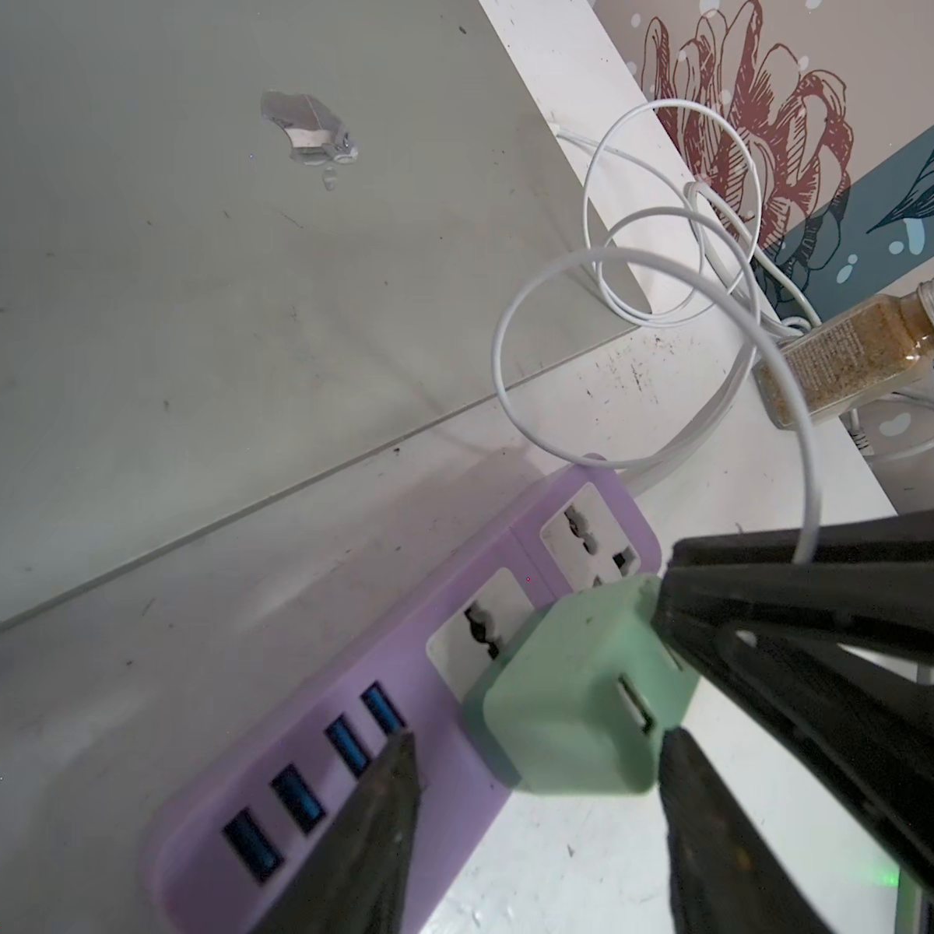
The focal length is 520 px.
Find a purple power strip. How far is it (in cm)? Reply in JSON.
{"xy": [202, 883], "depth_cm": 9.0}
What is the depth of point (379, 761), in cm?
8.5
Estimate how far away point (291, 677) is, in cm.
13.5
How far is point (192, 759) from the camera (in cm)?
11.8
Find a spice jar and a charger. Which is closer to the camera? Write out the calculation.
Spice jar: at (872, 352), depth ≈ 31.4 cm
Charger: at (586, 689), depth ≈ 10.2 cm
Depths: 10.2 < 31.4
Closer to the camera: charger
